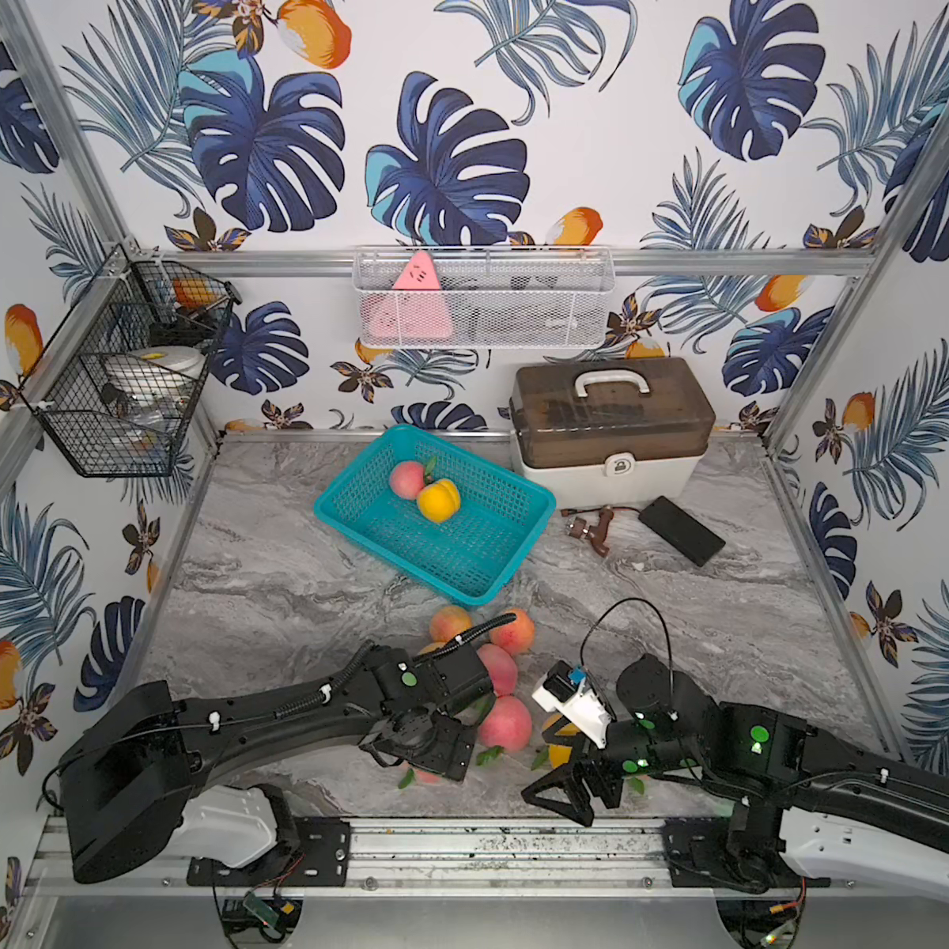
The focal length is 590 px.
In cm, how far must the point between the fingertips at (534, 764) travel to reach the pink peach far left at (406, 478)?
55.6
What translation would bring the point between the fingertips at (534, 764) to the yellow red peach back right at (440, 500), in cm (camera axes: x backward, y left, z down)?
-35.1, 12.5, -31.5
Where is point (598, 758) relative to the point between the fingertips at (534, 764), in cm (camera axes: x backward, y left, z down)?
8.1, -5.8, -4.2
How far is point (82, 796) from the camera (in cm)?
43.8
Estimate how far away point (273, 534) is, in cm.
108.9
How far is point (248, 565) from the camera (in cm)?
104.5
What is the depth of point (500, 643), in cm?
89.2
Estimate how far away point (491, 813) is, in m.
0.796
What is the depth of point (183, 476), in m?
1.178
